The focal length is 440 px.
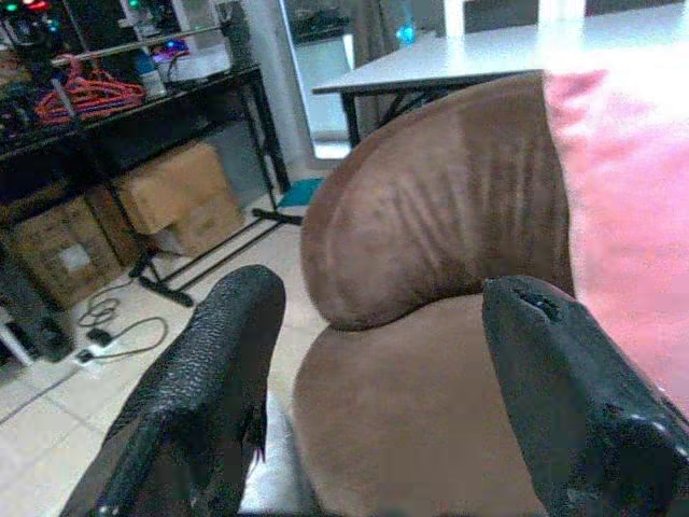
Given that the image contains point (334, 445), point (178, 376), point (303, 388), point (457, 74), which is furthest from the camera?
point (457, 74)

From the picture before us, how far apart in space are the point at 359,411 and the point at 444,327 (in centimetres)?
22.2

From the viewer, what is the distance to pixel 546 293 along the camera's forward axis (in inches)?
3.22

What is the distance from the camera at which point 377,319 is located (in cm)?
79.9

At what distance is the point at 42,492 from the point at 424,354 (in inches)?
41.91

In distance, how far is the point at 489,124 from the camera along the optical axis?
75.6cm

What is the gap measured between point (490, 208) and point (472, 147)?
11.1 centimetres

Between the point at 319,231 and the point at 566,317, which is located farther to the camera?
the point at 319,231

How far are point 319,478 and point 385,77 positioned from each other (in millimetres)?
861

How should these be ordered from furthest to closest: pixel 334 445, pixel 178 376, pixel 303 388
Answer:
1. pixel 303 388
2. pixel 334 445
3. pixel 178 376

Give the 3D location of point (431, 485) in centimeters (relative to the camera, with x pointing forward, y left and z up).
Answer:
(52.4, -9.9, -27.4)

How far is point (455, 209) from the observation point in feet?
2.554

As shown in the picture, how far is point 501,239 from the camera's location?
2.532 ft

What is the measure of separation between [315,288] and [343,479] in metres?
0.315

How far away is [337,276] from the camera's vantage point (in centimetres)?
74.9

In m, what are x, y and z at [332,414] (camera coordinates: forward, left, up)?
(0.653, 0.025, -0.234)

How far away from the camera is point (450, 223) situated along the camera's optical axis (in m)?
0.784

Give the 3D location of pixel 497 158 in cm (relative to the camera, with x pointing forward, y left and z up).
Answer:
(74.8, -25.4, 16.7)

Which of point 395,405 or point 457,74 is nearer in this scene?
point 395,405

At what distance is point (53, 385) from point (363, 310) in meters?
1.240

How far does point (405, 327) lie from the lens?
78.9 centimetres

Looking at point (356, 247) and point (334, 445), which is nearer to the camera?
point (334, 445)

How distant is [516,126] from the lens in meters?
0.737
